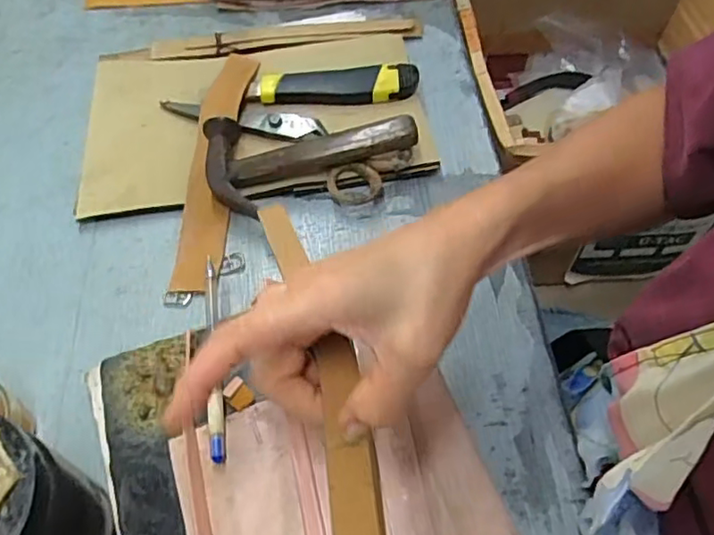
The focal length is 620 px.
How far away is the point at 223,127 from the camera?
519mm

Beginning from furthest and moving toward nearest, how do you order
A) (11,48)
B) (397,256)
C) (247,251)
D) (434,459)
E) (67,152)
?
(11,48), (67,152), (247,251), (434,459), (397,256)

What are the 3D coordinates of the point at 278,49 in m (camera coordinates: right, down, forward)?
(-0.075, -0.211, 0.595)

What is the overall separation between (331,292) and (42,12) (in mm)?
590

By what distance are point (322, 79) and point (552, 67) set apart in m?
0.44

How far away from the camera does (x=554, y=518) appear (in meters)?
0.37

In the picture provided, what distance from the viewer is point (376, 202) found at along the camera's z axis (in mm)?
501

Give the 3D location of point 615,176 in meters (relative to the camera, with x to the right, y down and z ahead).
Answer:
(0.148, -0.052, 0.352)

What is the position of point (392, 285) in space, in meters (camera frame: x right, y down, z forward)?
(0.016, 0.008, 0.278)

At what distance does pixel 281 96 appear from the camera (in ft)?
1.78

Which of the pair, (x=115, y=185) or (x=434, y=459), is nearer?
(x=434, y=459)

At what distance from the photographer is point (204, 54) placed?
0.61m

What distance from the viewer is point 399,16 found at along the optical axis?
62.6 centimetres

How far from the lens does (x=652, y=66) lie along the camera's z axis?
849 millimetres

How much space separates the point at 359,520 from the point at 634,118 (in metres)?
0.28

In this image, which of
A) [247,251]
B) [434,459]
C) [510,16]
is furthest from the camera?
[510,16]

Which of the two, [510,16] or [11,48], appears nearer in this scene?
[11,48]

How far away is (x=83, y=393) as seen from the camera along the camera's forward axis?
42.1 centimetres

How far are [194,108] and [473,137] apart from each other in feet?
0.83

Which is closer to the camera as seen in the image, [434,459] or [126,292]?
[434,459]

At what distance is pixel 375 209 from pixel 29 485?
1.020ft

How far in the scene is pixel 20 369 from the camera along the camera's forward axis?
430 millimetres

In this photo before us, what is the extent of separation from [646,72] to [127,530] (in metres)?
0.84
